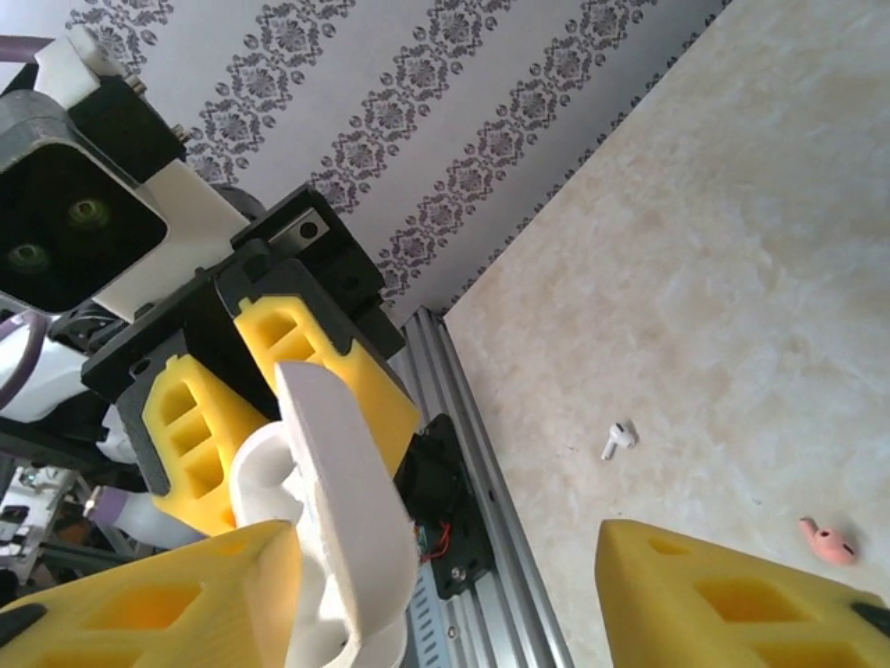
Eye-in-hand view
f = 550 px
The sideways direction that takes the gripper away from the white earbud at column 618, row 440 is left.
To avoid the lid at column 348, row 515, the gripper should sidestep right.
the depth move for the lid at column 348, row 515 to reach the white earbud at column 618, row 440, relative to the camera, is farther
